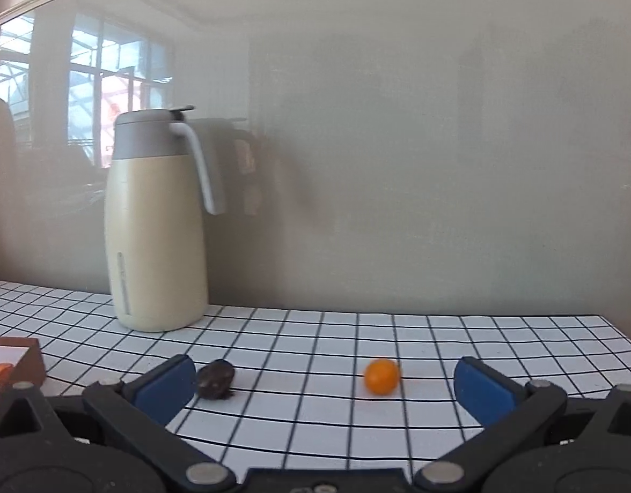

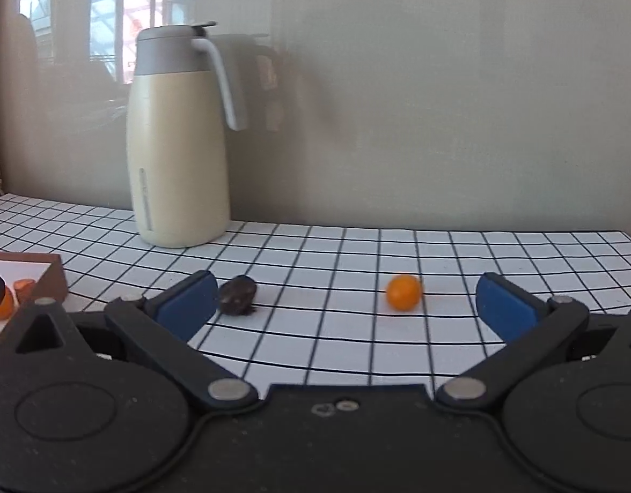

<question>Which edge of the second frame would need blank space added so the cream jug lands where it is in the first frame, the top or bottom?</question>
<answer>Top</answer>
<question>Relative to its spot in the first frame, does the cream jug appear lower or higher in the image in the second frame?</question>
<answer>Higher</answer>
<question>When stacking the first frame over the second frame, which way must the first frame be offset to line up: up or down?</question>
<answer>Up</answer>
